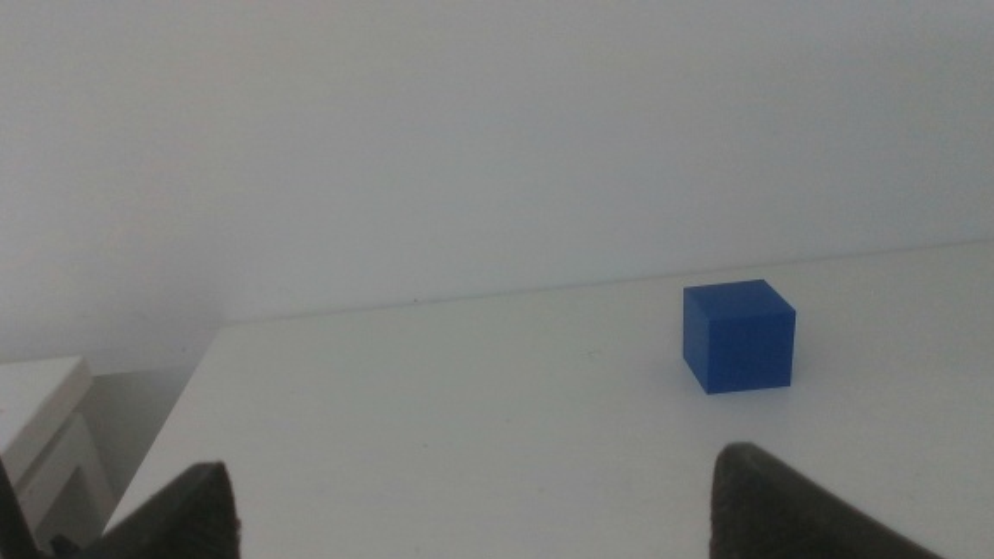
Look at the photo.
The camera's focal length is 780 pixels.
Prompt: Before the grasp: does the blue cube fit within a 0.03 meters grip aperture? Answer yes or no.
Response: no

